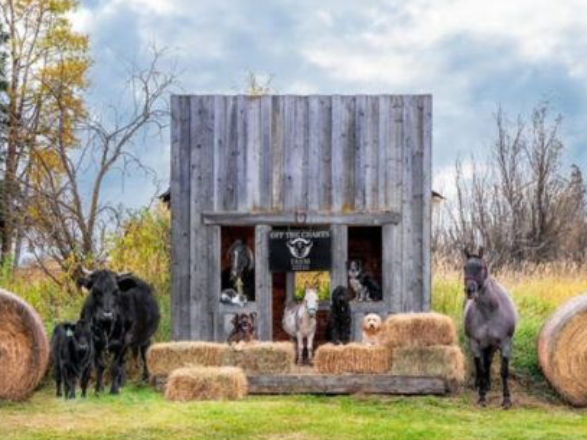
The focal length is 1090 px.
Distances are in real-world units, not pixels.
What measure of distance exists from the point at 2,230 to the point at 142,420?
17774 millimetres

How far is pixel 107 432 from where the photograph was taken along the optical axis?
997cm

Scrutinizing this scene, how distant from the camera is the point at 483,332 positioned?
12.7 meters

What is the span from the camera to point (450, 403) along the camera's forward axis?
1254cm

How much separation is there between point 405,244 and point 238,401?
382 cm

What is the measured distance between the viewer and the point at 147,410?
1117 cm

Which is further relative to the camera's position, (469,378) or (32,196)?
(32,196)

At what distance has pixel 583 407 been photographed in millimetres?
12750

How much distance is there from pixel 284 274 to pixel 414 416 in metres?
5.44

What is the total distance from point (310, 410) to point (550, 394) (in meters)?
3.57

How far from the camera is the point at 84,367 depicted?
38.1 ft

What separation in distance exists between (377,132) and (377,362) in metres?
3.46

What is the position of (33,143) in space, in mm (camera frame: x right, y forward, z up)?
(-5850, 24638, 1723)

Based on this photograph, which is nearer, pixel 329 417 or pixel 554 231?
pixel 329 417

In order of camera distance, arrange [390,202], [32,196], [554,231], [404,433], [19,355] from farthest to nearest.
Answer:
[554,231], [32,196], [390,202], [19,355], [404,433]

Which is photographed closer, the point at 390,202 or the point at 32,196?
the point at 390,202

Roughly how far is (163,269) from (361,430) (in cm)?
810

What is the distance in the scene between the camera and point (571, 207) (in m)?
27.4

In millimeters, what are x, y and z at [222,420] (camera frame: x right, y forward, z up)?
(-677, 10491, -1921)

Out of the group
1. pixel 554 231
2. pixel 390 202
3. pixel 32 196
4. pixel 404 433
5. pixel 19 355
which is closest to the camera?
pixel 404 433

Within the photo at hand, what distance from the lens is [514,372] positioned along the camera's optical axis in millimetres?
14053

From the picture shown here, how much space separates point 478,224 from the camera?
27.0 metres

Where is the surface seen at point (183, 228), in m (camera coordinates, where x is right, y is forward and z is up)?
(-1.47, 14.71, -0.12)
